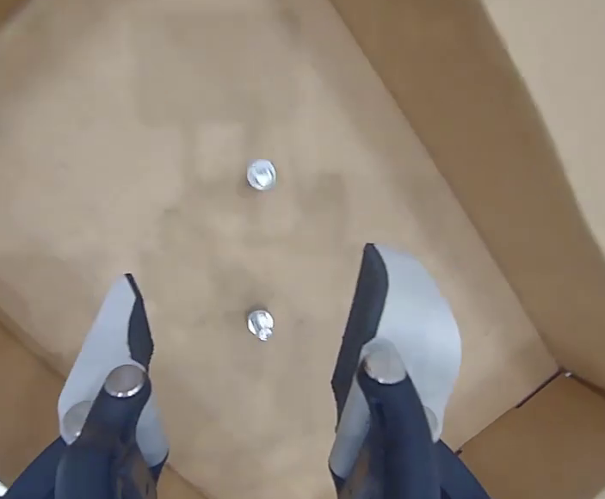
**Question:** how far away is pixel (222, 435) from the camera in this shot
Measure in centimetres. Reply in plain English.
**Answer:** 21.6 centimetres, roughly.

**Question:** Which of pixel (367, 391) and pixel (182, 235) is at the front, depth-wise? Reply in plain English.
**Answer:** Pixel (367, 391) is nearer the lens.

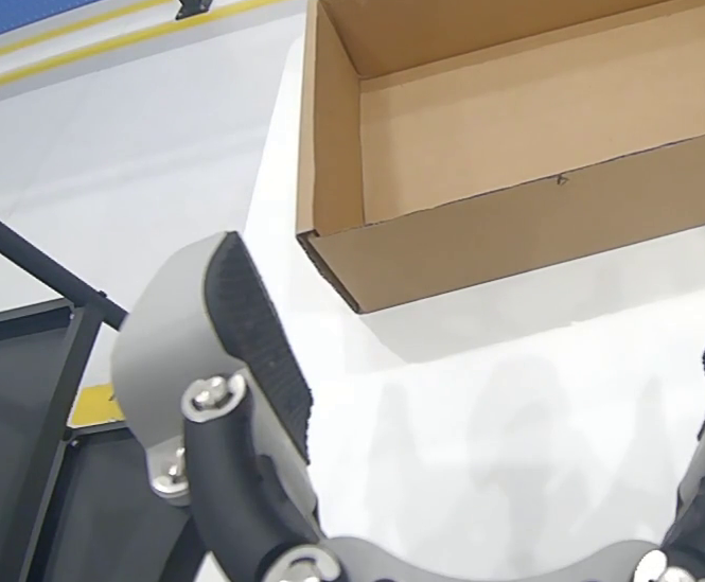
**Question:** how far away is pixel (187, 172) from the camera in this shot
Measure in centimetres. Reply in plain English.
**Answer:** 129.8 centimetres, roughly.

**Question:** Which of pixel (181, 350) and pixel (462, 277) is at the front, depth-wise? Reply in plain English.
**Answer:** Pixel (181, 350) is nearer the lens.

